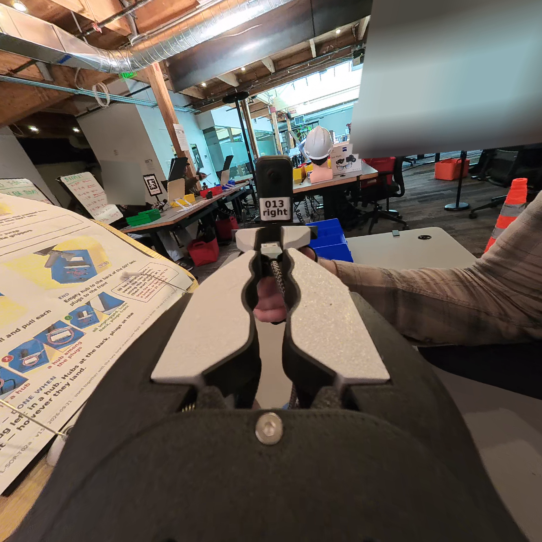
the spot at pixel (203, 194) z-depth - 3322 millimetres.
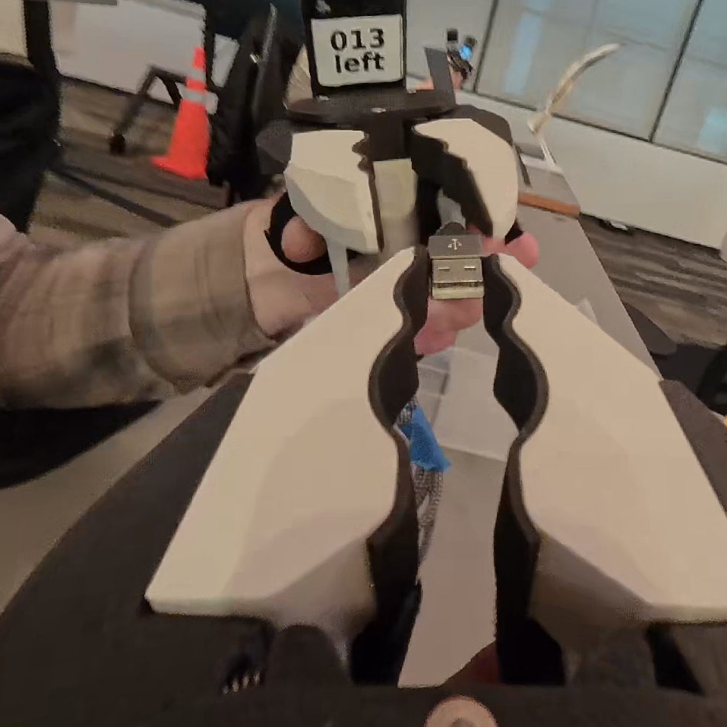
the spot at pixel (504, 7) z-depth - 4455 millimetres.
